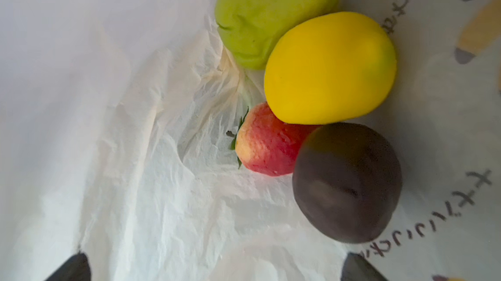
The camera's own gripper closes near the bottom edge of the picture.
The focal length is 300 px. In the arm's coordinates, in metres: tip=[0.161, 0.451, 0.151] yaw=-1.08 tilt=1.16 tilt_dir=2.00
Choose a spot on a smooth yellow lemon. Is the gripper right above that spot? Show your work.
Smooth yellow lemon: at (328, 67)
Spot straight below the gripper: (466, 165)
Error right in the image: about -0.055 m
Error up in the image: about 0.036 m
Image right, in the arm's axes = (cos(yaw), sin(yaw)) = (cos(-1.08), sin(-1.08)) = (0.471, -0.882)
Image up, in the arm's axes = (-sin(yaw), cos(yaw)) = (0.882, 0.471)
Move = error right * image right + error up * image up = -0.055 * (0.471, -0.882) + 0.036 * (0.882, 0.471) = (0.006, 0.065) m
Goal = tip + move = (0.161, 0.451) + (0.006, 0.065) = (0.167, 0.516) m
Length of the move = sqrt(0.006^2 + 0.065^2) = 0.065 m
Lined up (within 0.02 m)? 0.065 >= 0.02, so no
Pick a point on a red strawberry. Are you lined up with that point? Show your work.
Red strawberry: at (265, 145)
Spot straight below the gripper: (466, 165)
Error right in the image: about -0.078 m
Error up in the image: about -0.016 m, ignoring height (the point only appears above the landing spot because of the viewpoint)
Image right, in the arm's axes = (cos(yaw), sin(yaw)) = (cos(-1.08), sin(-1.08)) = (0.471, -0.882)
Image up, in the arm's axes = (-sin(yaw), cos(yaw)) = (0.882, 0.471)
Move = error right * image right + error up * image up = -0.078 * (0.471, -0.882) + (-0.016) * (0.882, 0.471) = (-0.051, 0.061) m
Goal = tip + move = (0.161, 0.451) + (-0.051, 0.061) = (0.110, 0.512) m
Length of the move = sqrt((-0.051)^2 + 0.061^2) = 0.080 m
Lined up (within 0.02 m)? 0.080 >= 0.02, so no
